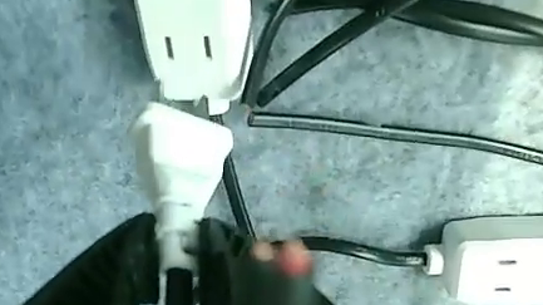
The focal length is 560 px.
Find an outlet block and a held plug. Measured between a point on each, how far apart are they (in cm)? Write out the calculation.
Outlet block: pixel (191, 5), depth ≈ 15.5 cm
Held plug: pixel (179, 153), depth ≈ 13.7 cm
Offset in the image plane ≈ 4.0 cm
Depth offset = 15.5 − 13.7 = 1.8 cm
Straight-line distance = √(offset in the image plane² + depth offset²) = √(4.0² + 1.8²) = 4.4 cm
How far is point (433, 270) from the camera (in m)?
0.213
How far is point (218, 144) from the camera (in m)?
0.141
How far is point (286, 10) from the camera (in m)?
0.166
